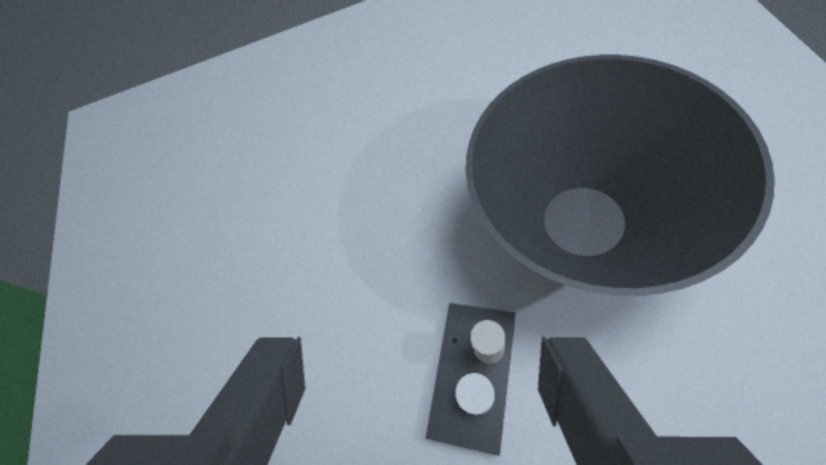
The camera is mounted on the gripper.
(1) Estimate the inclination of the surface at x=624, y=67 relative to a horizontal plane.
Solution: 63°
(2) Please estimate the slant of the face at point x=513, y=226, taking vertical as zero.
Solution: 32°
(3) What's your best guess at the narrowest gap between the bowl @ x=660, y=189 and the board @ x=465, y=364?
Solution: 4.8 cm
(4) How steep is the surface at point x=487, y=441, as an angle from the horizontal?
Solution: 0°
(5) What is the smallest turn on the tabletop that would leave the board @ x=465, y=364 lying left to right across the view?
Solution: 78°
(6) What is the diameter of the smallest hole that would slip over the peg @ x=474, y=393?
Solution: 2.6 cm
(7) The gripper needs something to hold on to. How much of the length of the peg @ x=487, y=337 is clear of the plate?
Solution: 3.9 cm
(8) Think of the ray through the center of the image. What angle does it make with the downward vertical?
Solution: 27°
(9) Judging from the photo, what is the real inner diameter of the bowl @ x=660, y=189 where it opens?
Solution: 17.5 cm
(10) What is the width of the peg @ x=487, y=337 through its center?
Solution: 2.3 cm
